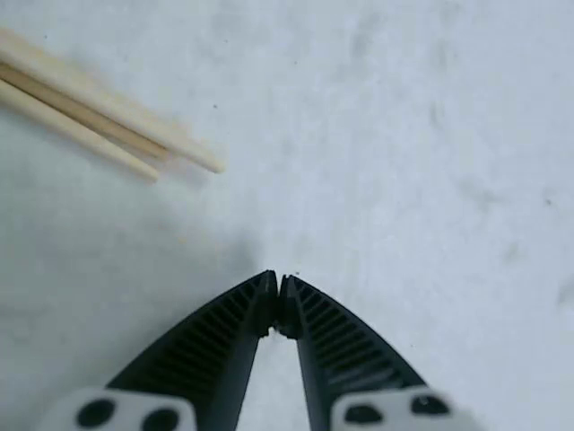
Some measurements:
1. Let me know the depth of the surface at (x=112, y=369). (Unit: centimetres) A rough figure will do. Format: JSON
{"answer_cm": 13}
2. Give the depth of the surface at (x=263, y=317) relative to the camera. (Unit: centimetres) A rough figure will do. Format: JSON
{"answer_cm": 11}
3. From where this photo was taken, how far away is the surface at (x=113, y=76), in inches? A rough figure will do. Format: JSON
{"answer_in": 5}
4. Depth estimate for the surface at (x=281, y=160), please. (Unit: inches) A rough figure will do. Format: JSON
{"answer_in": 6}
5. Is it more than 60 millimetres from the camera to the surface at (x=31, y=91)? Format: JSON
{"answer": true}
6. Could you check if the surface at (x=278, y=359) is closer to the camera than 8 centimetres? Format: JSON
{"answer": false}
